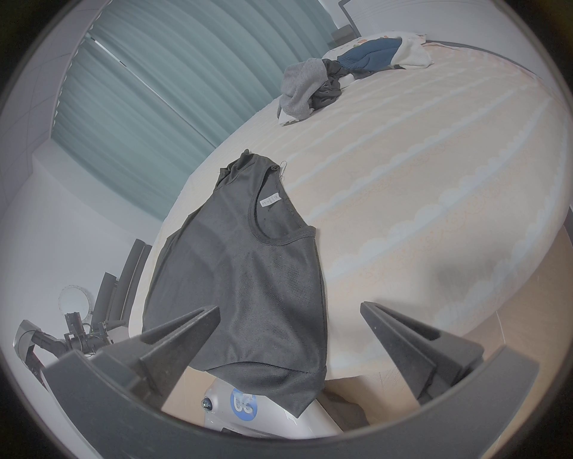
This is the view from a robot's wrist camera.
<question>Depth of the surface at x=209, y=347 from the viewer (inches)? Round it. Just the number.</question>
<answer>6</answer>
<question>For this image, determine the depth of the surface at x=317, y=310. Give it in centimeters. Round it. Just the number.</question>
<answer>12</answer>
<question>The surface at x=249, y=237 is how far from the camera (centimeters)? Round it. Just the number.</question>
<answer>22</answer>
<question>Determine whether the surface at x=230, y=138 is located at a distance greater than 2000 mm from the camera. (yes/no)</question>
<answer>no</answer>
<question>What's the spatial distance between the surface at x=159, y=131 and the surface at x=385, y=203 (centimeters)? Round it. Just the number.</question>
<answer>209</answer>
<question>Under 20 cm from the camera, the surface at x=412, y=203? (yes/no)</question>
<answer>yes</answer>
